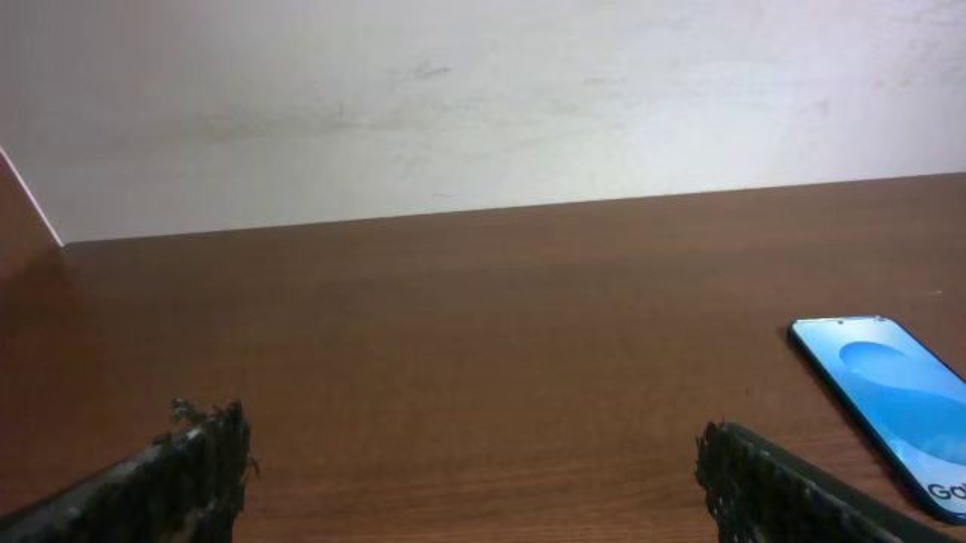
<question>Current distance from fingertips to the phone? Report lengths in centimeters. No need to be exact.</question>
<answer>34 cm.</answer>
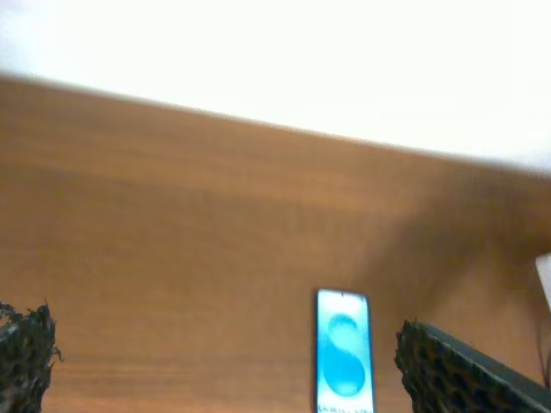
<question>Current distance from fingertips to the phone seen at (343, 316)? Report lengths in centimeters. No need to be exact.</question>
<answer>44 cm.</answer>
